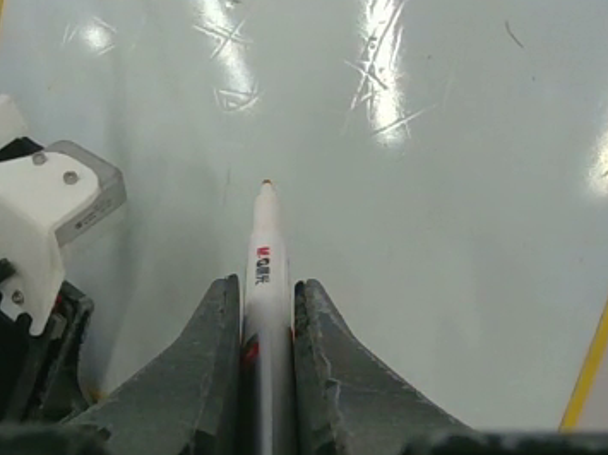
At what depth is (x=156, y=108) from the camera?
0.373 metres

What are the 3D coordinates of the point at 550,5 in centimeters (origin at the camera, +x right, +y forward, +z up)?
(10.7, 32.1, 9.6)

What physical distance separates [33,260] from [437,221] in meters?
0.178

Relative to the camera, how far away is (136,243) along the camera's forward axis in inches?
15.21

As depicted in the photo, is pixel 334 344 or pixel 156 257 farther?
pixel 156 257

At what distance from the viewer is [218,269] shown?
0.376m

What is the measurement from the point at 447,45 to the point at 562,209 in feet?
0.292

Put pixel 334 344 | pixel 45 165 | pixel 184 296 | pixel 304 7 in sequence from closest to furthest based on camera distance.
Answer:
pixel 334 344 → pixel 45 165 → pixel 304 7 → pixel 184 296

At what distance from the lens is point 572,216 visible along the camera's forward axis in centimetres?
32.9

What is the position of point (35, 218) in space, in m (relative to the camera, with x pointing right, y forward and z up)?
(-0.103, 0.280, 0.004)

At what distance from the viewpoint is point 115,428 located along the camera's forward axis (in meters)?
0.076

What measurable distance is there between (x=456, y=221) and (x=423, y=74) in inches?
2.71

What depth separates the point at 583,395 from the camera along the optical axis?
1.118ft

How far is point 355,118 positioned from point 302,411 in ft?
0.847

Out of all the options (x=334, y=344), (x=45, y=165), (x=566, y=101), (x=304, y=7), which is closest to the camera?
(x=334, y=344)

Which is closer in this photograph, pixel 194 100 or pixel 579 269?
pixel 579 269

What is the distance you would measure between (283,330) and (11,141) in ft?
0.708

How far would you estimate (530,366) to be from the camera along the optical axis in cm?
34.2

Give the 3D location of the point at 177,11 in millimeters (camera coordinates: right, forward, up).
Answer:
(-63, 364, 108)

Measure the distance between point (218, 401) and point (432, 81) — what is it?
27.3 centimetres

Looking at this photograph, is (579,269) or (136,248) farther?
(136,248)

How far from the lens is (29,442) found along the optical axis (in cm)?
3.6

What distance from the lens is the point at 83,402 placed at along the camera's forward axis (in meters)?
0.357
